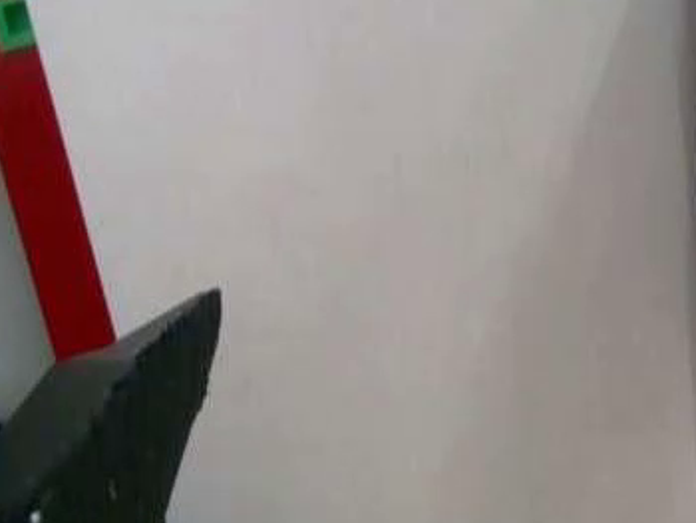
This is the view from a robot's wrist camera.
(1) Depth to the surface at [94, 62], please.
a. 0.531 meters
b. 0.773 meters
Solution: a.
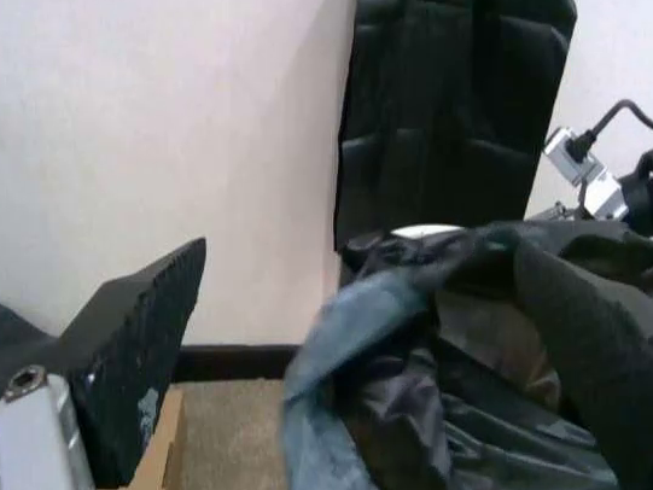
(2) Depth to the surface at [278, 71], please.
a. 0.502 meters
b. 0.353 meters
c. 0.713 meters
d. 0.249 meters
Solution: a.
